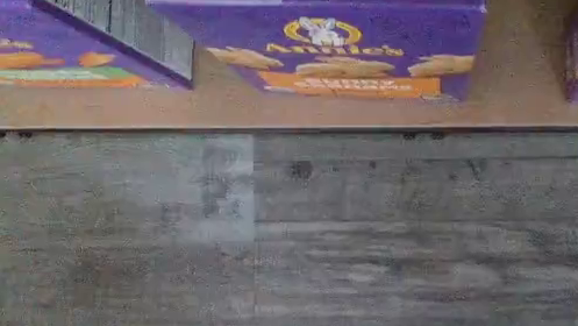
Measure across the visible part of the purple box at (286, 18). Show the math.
Real size ≈ 13.2 cm
Edges: (171, 18), (483, 18)
Apparent size = 483 - 171 = 312 px
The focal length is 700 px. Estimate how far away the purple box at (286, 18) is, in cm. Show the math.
Distance = focal length · real size / apparent size = 700 · 13.2 / 312 = 29.6 cm
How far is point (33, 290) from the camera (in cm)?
56.8
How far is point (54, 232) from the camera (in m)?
0.567
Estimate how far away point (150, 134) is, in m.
0.562
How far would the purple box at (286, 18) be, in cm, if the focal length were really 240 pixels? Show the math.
Distance = focal length · real size / apparent size = 240 · 13.2 / 312 = 10.2 cm
